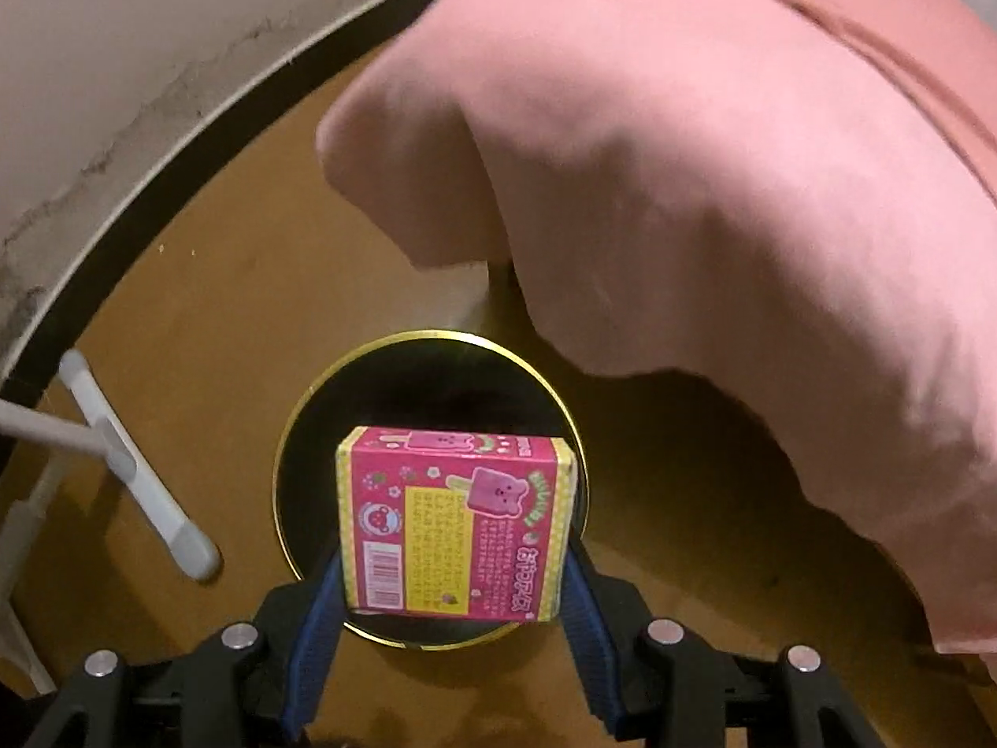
### Which of the two, the pink-and-yellow cardboard box at x=450, y=530 or the pink-covered bed at x=765, y=183, is further from the camera? Use a full sentence.
Of the pair the pink-and-yellow cardboard box at x=450, y=530 and the pink-covered bed at x=765, y=183, the one farther out is the pink-covered bed.

### would the pink-and-yellow cardboard box at x=450, y=530 be more than 0.03 m across
Answer yes or no.
yes

